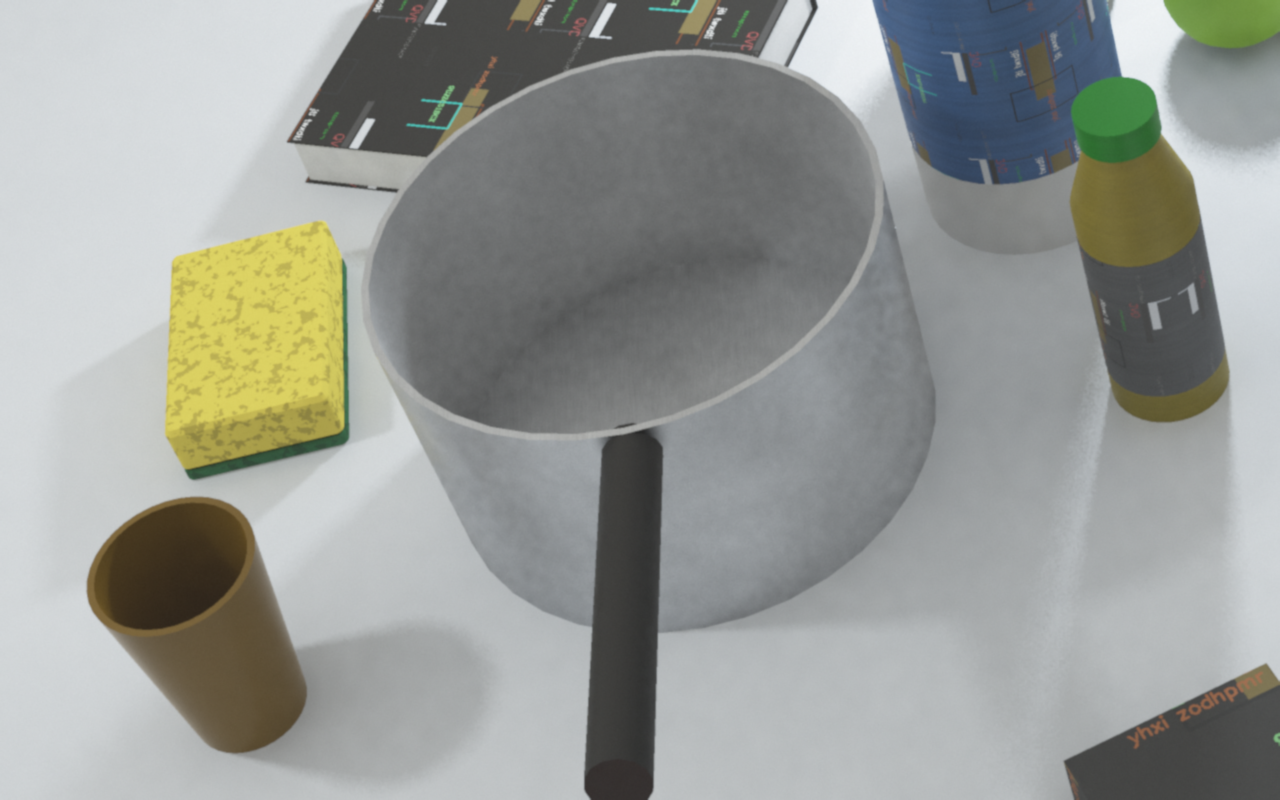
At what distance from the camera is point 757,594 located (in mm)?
1192

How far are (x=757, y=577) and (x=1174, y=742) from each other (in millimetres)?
181

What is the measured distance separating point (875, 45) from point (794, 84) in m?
0.181

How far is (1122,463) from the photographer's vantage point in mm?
1202

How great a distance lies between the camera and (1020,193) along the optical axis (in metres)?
1.263

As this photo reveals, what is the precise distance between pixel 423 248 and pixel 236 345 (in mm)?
119

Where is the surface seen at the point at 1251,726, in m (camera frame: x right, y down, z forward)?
(0.204, 0.109, 1.073)

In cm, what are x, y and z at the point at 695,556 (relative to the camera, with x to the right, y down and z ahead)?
(2.0, 5.7, 117.0)

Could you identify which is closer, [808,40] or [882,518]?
[882,518]

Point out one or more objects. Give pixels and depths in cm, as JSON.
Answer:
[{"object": "pot", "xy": [646, 310], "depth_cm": 131.6}, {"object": "sponge", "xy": [257, 351], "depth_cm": 132.2}]

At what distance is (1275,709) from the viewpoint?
3.527 ft

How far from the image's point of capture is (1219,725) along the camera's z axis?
1077mm

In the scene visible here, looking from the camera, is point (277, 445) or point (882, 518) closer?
point (882, 518)

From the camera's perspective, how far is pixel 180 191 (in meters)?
1.451

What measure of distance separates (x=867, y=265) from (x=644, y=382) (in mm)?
171

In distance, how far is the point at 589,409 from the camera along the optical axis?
50.67 inches

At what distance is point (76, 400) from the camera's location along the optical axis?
1376mm

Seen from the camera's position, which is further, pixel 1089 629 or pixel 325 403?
pixel 325 403
